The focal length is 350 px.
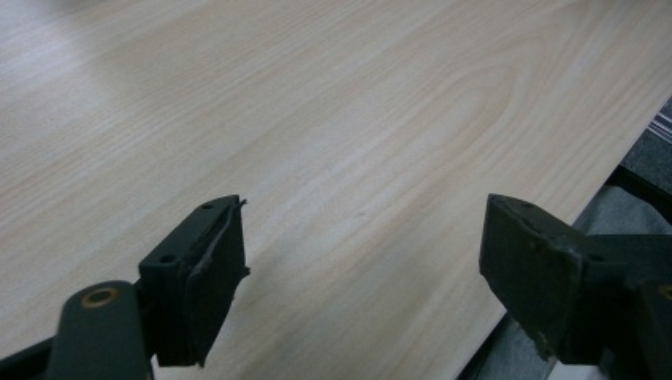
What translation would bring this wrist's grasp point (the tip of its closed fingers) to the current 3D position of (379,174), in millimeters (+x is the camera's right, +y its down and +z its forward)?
(7, -13, 19)

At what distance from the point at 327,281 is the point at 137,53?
131mm

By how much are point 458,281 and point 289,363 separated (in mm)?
61

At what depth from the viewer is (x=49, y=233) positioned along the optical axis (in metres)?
0.115

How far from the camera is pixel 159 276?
0.199ft

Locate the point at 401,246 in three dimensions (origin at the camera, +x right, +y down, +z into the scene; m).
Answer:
(0.023, 0.020, 0.121)

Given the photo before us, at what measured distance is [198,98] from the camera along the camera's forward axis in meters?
0.143

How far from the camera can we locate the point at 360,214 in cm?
12.5

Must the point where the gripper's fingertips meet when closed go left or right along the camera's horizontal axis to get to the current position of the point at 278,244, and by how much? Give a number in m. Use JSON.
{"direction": "left", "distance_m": 0.030}

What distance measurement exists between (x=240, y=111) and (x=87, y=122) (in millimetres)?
59

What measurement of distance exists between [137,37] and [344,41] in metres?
0.095

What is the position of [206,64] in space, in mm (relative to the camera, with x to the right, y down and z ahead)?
(-57, -56, 151)

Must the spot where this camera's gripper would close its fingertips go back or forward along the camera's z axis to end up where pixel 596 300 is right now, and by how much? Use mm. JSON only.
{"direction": "back", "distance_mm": 53}

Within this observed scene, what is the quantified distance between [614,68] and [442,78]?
87 mm

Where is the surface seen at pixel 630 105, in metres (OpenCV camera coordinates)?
(0.135, -0.039, 0.156)

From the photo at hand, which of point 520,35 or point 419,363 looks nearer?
point 419,363

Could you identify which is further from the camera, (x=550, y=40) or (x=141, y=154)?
(x=550, y=40)

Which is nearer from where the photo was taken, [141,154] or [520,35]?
[141,154]

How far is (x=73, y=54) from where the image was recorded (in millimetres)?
149

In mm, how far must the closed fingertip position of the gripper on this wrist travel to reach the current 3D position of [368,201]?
15

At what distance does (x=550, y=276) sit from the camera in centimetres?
6.7

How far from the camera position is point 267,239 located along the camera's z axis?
0.390 ft

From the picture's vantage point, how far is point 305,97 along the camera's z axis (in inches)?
5.77

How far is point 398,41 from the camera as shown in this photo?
164 millimetres

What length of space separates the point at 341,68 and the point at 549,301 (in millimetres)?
122
